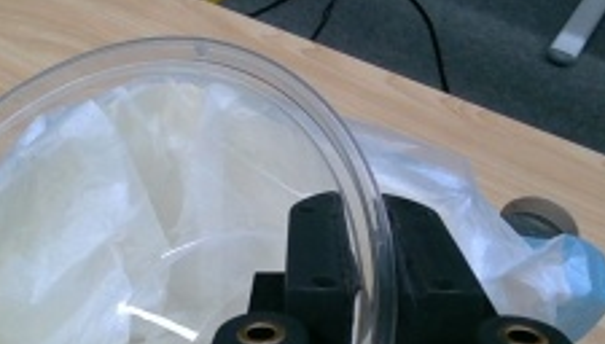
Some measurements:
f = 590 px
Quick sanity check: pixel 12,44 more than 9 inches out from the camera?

Yes

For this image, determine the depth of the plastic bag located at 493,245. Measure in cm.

About 18.7 centimeters

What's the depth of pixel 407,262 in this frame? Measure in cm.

About 8.4 centimeters

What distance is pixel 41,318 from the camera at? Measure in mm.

About 166 millimeters

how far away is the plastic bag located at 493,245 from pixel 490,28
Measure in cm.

About 148.6 centimeters

